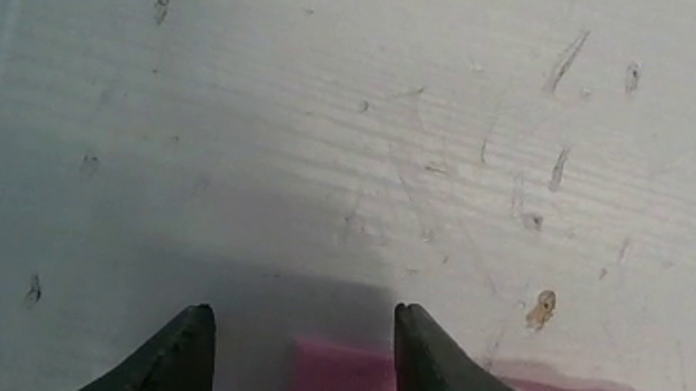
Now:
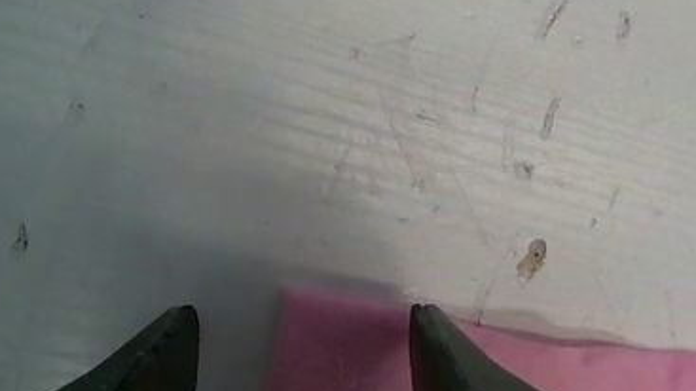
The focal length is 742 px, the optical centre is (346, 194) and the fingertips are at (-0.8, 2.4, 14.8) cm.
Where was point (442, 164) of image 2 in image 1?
[452, 215]
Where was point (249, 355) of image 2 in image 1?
out of view
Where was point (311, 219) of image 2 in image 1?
[321, 270]
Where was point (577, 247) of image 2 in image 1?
[587, 298]
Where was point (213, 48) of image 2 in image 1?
[225, 102]
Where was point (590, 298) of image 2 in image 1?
[600, 349]
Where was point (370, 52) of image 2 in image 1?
[380, 105]
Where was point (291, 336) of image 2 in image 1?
[300, 388]
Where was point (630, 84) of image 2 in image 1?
[639, 136]
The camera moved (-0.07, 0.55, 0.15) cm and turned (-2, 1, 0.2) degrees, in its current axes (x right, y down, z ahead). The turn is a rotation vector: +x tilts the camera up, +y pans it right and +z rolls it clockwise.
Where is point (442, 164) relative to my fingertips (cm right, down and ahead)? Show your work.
In image 1: (452, 215)
Lens distortion: small
Corrected for the turn = (452, 215) rotated by (2, -1, -0.2) degrees = (439, 189)
Disparity in y = 189 - 164 = 25 px
Pixels from centre = 189 - 194 = -5 px
Depth = (focal length * move down - pixels from centre * move ahead) / disparity = (742 * 0.55 - (-5) * 0.15) / 25 = (408.1 - (-0.75)) / 25 = 408.85 / 25 = 16.4 cm
Right of the camera = (x - centre x) * depth / focal length = (442 - 346) * 16.4 / 742 = 2.1 cm
Down from the camera = (y - centre y) * depth / focal length = (164 - 194) * 16.4 / 742 = -0.7 cm
From the fingertips = (right, down, depth) - fingertips = (2.1, -0.7, 16.4) - (-0.8, 2.4, 14.8) = (2.9, -3.1, 1.6) cm
Between the fingers? no
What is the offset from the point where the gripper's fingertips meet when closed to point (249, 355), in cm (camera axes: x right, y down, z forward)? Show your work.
In image 1: out of view, so can't triangulate
Depth by eye ≈ 15.6 cm
Right of the camera = (x - centre x) * depth / focal length = (249 - 346) * 15.6 / 742 = -2.0 cm
Down from the camera = (y - centre y) * depth / focal length = (355 - 194) * 15.6 / 742 = 3.4 cm
From the fingertips = (right, down, depth) - fingertips = (-2.0, 3.4, 15.6) - (-0.8, 2.4, 14.8) = (-1.2, 1.0, 0.8) cm
Between the fingers? maybe
